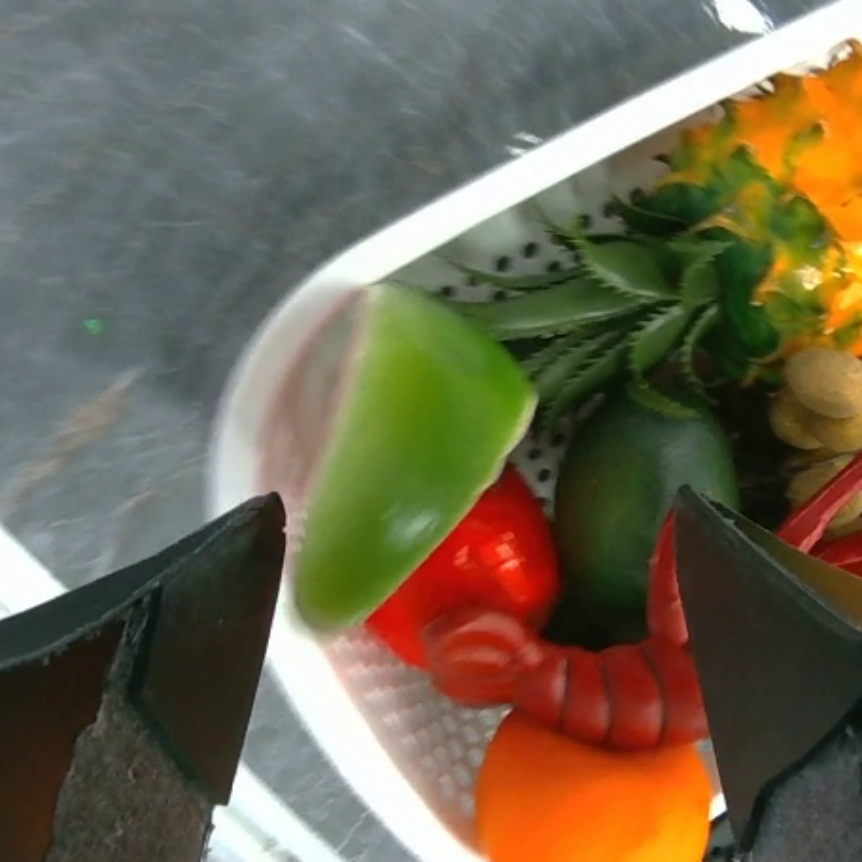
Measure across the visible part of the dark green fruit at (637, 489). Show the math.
True size: about 6.8 cm
Edges: (566, 576), (705, 408)
Size in the image = sqrt((705 - 566)^2 + (576 - 408)^2) = 218 px
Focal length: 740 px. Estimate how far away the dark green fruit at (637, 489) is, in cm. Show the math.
Distance = focal length * true size / size in the image = 740 * 6.8 / 218 = 23.1 cm
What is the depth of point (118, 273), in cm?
23.7
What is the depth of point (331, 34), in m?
0.239
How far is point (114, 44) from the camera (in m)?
0.220
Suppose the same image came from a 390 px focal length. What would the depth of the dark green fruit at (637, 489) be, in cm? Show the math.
Distance = focal length * true size / size in the image = 390 * 6.8 / 218 = 12.2 cm
